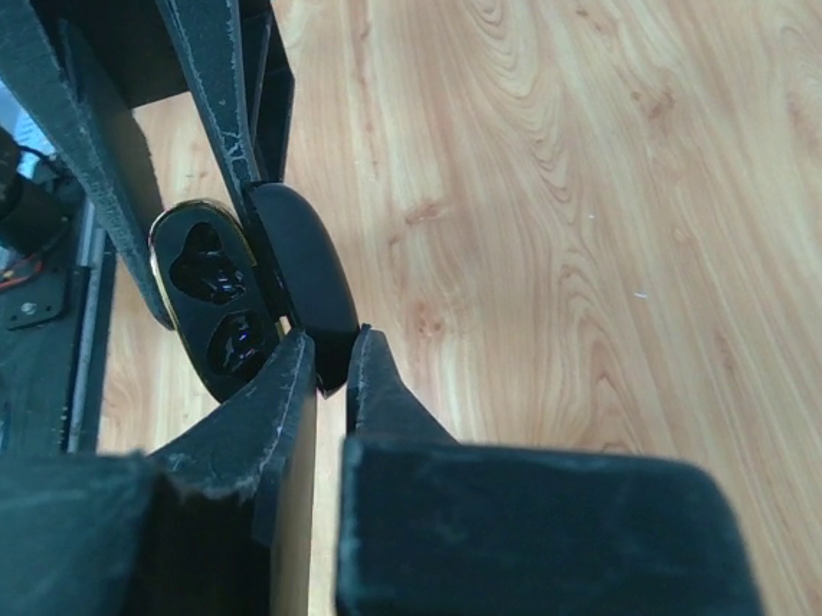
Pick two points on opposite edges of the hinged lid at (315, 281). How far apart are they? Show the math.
True size ≈ 1.3 cm
Endpoints: (288, 292), (343, 270)
Size in pixels = √((343 − 288)² + (292 − 270)²) = 59 px
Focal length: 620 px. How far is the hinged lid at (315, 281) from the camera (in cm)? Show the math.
Depth = focal length × true size / size in pixels = 620 × 1.3 / 59 = 13.7 cm
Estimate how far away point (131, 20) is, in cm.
16.7
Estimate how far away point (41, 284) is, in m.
0.573
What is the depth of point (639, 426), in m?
0.353
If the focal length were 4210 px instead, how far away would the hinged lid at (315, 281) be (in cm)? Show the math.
Depth = focal length × true size / size in pixels = 4210 × 1.3 / 59 = 92.8 cm
